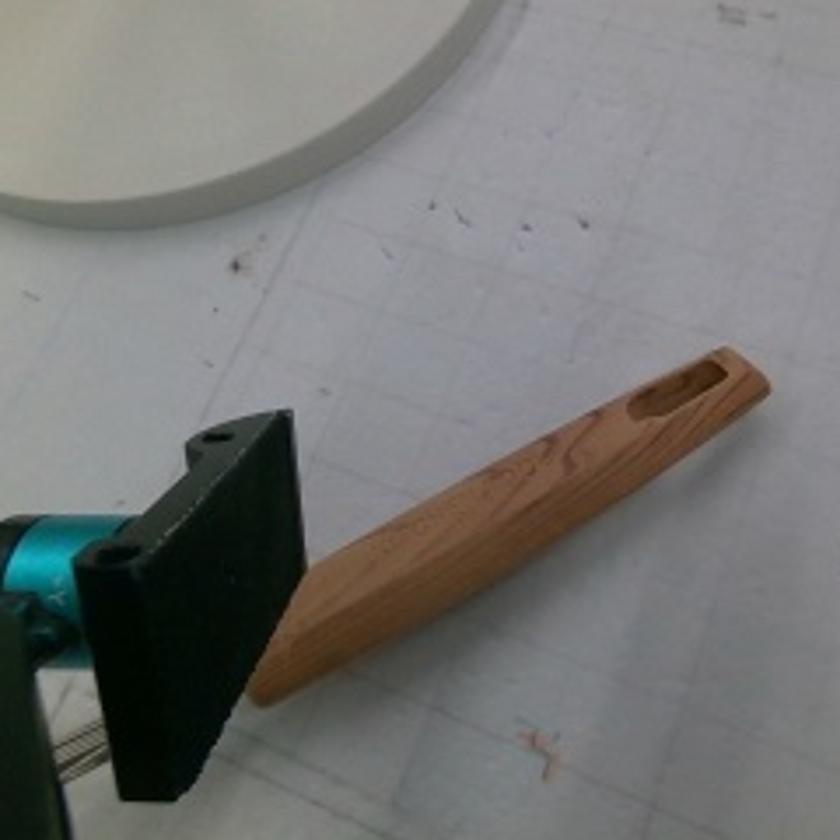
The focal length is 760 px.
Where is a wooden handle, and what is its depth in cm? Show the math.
Location: (467, 533)
Edges: (473, 477), (522, 562)
Size in the image = √((522 − 473)² + (562 − 477)²) = 98 px
True size ≈ 1.9 cm
Depth = focal length × true size ÷ size in the image = 760 × 1.9 ÷ 98 = 14.7 cm
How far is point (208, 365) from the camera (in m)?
0.185
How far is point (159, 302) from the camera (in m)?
0.192
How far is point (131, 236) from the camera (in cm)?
20.0
